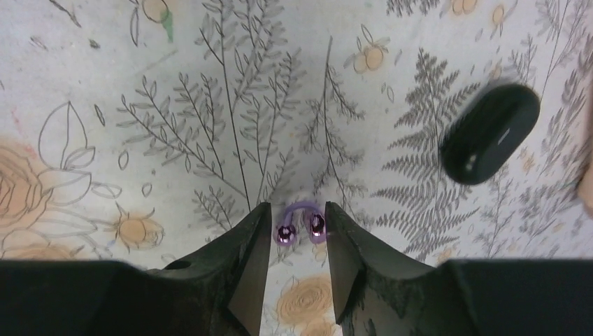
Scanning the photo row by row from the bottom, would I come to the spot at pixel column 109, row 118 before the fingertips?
No
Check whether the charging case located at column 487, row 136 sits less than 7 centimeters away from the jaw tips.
No
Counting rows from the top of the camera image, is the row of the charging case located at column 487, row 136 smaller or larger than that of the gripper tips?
Smaller
